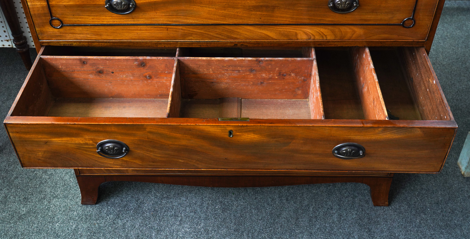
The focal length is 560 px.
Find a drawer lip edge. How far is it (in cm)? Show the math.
Position in the image: (217, 122)
Endpoints: (6, 119), (457, 125)
Size in pixels = sqrt((457 - 6)**2 + (125 - 119)**2) = 451 px
Physical size ~ 101.2 cm
Depth = focal length * physical size / size in pixels = 560 * 101.2 / 451 = 125.7 cm
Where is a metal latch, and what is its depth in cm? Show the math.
Position in the image: (234, 119)
Endpoints: (218, 119), (249, 119)
Size in pixels = 249 - 218 = 31 px
Physical size ~ 6.9 cm
Depth = focal length * physical size / size in pixels = 560 * 6.9 / 31 = 124.6 cm
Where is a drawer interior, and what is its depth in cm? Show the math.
Position in the image: (234, 83)
Endpoints: (24, 86), (438, 86)
Size in pixels = 438 - 24 = 414 px
Physical size ~ 113.8 cm
Depth = focal length * physical size / size in pixels = 560 * 113.8 / 414 = 153.9 cm
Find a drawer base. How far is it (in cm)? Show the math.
Position in the image: (231, 180)
Endpoints: (78, 183), (391, 183)
Size in pixels = 391 - 78 = 313 px
Physical size ~ 86.1 cm
Depth = focal length * physical size / size in pixels = 560 * 86.1 / 313 = 154.0 cm
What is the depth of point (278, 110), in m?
1.56
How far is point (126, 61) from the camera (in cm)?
149.7
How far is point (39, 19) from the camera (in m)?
1.41
